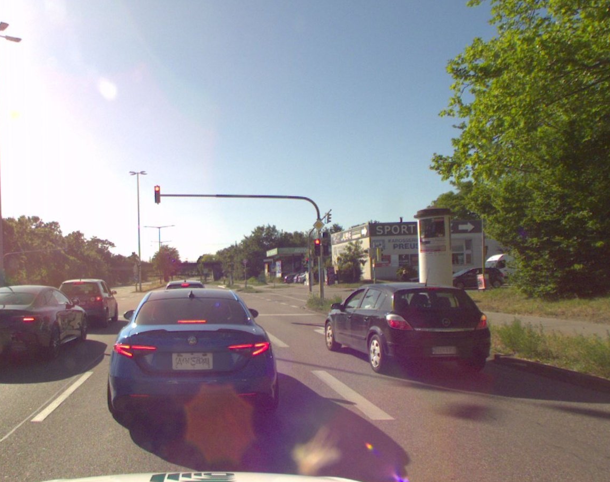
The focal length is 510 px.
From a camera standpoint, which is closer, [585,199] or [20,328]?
[20,328]

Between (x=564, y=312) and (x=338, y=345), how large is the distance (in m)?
7.50

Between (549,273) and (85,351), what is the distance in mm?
13555

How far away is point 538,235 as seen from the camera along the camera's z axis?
1760cm

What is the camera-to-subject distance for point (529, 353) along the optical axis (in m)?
9.65

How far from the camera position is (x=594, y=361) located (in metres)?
8.18

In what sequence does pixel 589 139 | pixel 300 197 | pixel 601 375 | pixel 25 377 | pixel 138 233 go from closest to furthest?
pixel 25 377 → pixel 601 375 → pixel 589 139 → pixel 300 197 → pixel 138 233

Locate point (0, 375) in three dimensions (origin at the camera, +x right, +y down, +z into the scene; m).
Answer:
(-4.99, 2.15, 7.43)

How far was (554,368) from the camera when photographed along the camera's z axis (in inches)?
346

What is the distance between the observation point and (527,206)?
18122mm

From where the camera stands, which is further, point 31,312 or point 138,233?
point 138,233

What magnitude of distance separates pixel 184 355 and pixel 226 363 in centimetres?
43

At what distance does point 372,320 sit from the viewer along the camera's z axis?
893cm

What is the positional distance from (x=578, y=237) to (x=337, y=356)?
10.1 meters

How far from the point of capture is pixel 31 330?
821cm

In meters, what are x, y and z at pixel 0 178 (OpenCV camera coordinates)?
(-15.65, -3.27, 23.84)

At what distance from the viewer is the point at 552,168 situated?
16.9 m

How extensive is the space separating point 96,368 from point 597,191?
519 inches

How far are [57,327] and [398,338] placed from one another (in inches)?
247

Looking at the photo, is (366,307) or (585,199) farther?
(585,199)

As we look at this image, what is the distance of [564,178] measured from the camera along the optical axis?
16.2m

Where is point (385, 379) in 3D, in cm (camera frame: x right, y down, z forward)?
(109, 206, 810)

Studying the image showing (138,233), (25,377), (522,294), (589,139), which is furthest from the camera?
(138,233)
